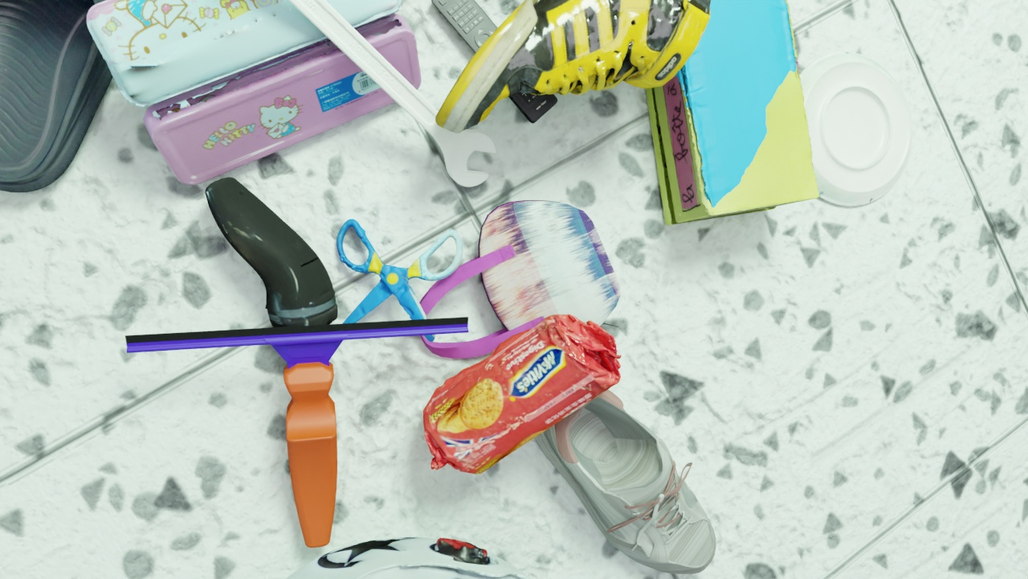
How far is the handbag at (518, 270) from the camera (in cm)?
63.3
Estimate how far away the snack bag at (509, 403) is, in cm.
59.9
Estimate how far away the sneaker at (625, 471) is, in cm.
64.6
